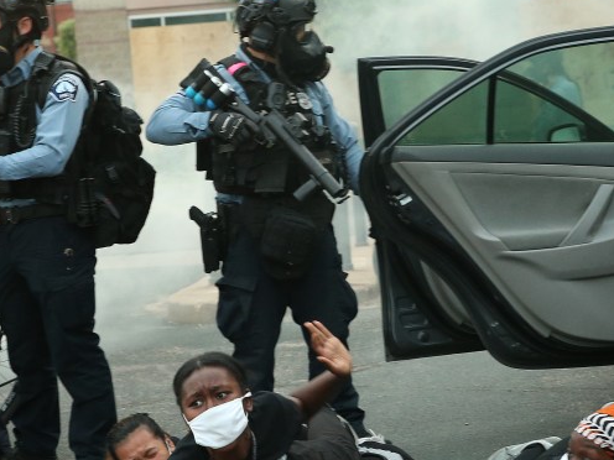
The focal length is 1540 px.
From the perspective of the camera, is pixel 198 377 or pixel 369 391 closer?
pixel 198 377

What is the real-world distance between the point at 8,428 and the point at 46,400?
98cm

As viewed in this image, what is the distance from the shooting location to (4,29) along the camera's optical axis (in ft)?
19.4

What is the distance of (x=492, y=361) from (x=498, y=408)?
1320mm

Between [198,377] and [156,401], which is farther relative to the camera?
[156,401]

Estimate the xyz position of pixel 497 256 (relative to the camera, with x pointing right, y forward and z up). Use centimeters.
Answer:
(67, 537, -9)

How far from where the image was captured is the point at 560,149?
211 inches

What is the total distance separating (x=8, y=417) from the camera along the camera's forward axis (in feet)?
21.8

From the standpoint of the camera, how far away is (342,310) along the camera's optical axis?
592cm

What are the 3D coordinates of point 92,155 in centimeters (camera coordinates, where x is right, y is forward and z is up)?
(-84, 605, 29)

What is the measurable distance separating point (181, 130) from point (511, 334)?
4.64ft

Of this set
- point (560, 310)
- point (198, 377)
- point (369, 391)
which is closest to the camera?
point (198, 377)

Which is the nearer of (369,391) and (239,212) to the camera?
(239,212)

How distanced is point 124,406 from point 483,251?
9.67ft

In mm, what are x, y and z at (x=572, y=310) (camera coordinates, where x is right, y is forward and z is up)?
(919, 5287, -280)

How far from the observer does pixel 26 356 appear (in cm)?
618

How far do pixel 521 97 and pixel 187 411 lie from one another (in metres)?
1.84

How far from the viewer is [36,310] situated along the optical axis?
241 inches

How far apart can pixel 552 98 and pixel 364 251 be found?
8766 millimetres

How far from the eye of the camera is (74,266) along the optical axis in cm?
596

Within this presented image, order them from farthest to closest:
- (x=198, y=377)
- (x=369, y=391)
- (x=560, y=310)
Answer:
1. (x=369, y=391)
2. (x=560, y=310)
3. (x=198, y=377)

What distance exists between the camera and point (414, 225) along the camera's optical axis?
5.47m

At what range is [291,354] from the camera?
356 inches
